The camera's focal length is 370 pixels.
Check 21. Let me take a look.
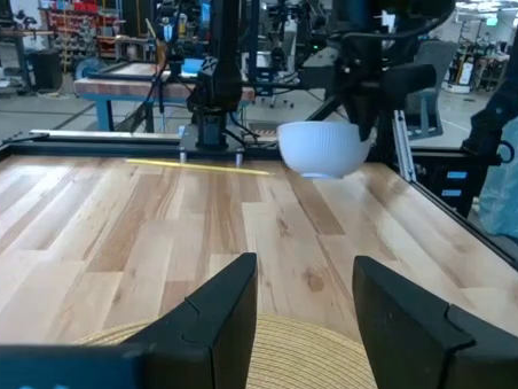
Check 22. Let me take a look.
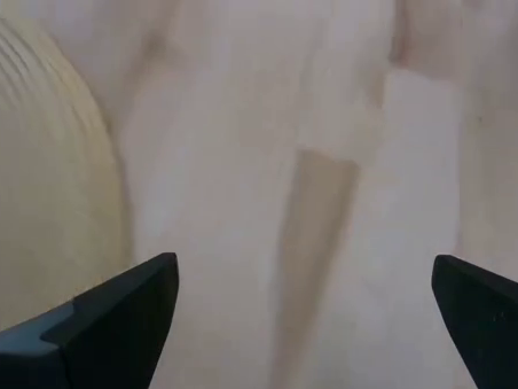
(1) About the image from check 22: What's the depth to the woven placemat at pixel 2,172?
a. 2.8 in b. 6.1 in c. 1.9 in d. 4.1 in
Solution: b.
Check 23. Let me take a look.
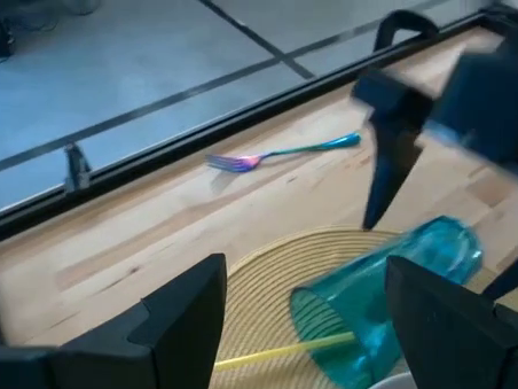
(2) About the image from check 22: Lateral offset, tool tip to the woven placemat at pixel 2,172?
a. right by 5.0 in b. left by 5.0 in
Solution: b.
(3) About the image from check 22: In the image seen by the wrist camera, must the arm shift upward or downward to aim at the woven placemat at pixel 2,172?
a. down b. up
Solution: b.
